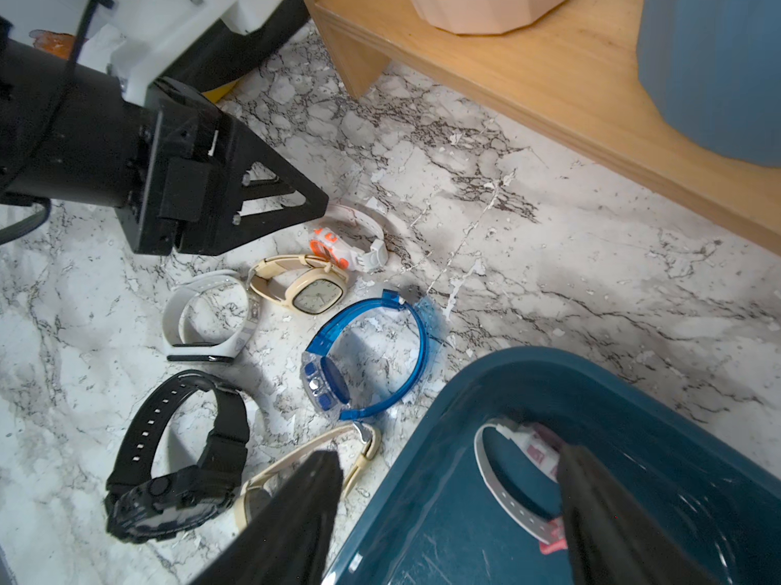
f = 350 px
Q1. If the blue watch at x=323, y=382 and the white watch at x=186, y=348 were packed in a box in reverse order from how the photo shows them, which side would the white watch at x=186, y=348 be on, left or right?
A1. right

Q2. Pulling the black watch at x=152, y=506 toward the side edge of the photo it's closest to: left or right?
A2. left

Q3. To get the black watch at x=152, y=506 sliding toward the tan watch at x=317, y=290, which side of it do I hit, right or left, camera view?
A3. left

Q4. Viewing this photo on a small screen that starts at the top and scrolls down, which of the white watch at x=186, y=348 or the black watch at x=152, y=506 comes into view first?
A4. the white watch

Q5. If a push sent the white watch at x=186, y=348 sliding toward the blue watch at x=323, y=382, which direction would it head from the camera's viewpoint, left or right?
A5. right

